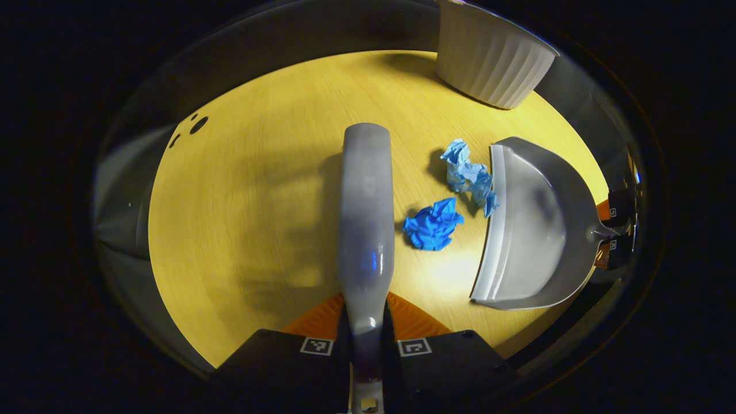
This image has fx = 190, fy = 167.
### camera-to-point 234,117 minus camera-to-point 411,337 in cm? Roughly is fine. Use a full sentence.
Subtracting the depth of point 411,337 from that of point 234,117 gives 14 cm.

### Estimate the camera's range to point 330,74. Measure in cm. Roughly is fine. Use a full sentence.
The camera sees point 330,74 at a depth of 24 cm.

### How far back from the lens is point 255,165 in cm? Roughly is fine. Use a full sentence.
The estimated depth of point 255,165 from the camera is 19 cm.

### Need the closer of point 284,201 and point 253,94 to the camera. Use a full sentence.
Of point 284,201 and point 253,94, the camera is closer to point 284,201.

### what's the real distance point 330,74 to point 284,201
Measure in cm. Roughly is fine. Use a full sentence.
The real-world distance between point 330,74 and point 284,201 is approximately 28 cm.

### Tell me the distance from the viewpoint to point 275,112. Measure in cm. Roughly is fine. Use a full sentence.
Along the camera's viewing axis, point 275,112 is 21 cm out.

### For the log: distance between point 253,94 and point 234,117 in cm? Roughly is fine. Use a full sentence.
Between point 253,94 and point 234,117, the distance is 8 cm.

